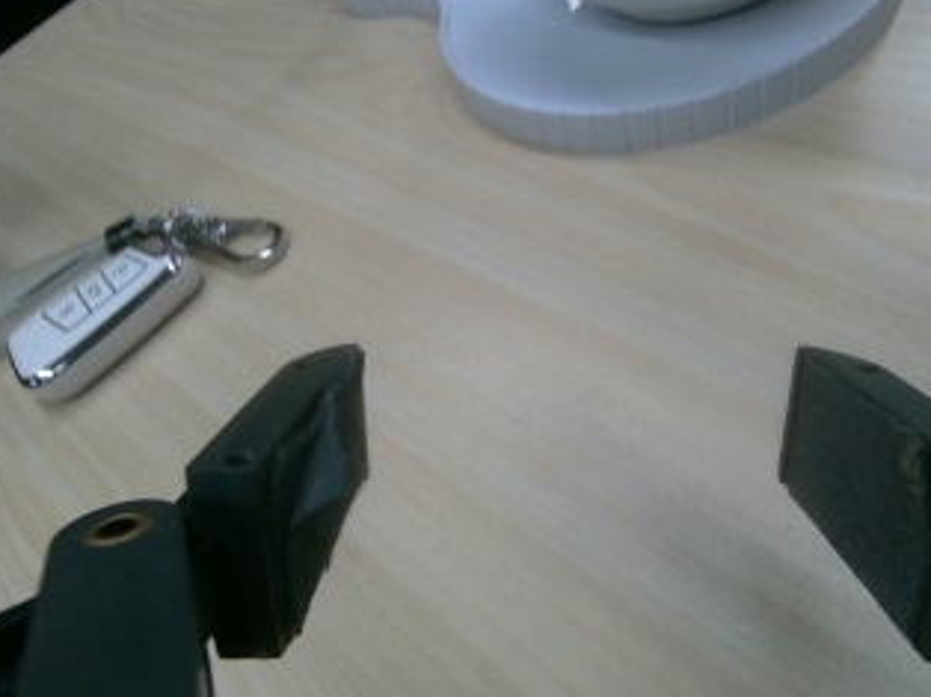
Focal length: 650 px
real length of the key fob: 6.4 cm
